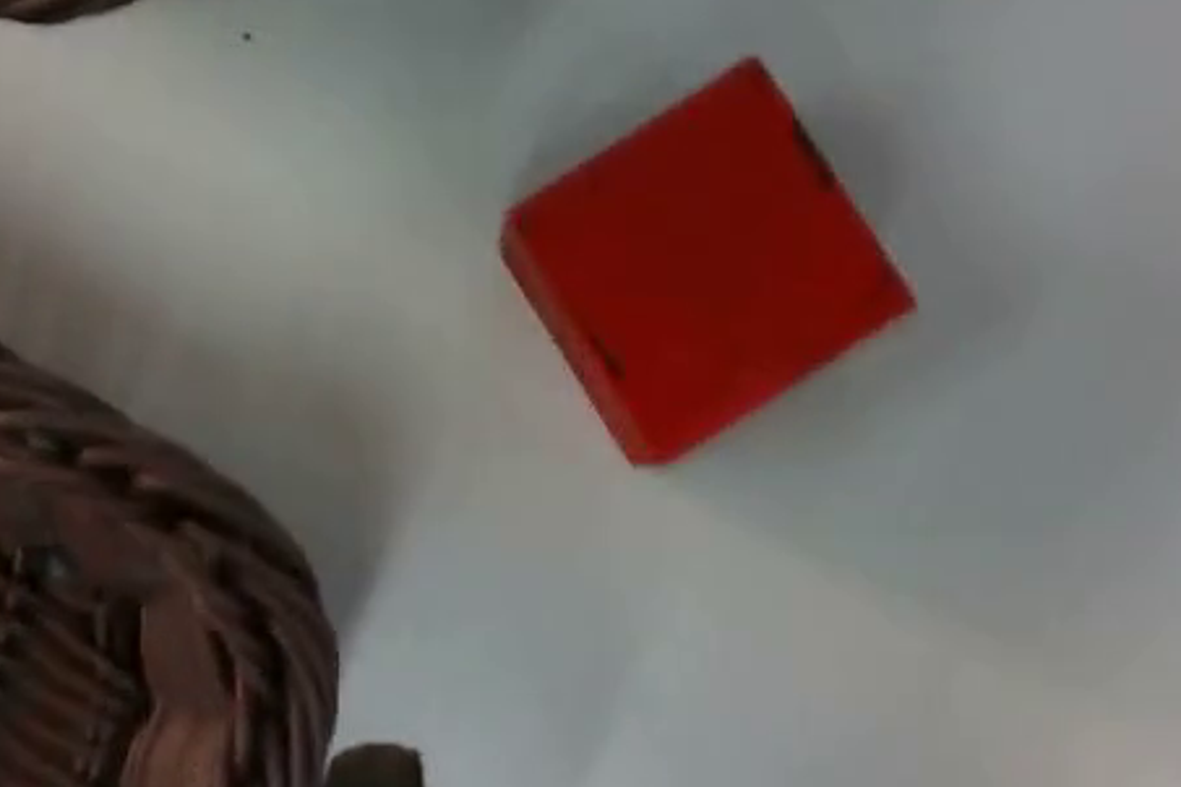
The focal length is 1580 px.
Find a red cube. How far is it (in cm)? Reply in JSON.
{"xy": [699, 264], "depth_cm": 26.0}
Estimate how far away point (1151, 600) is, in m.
0.306
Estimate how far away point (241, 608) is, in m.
0.238
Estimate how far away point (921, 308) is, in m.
0.308
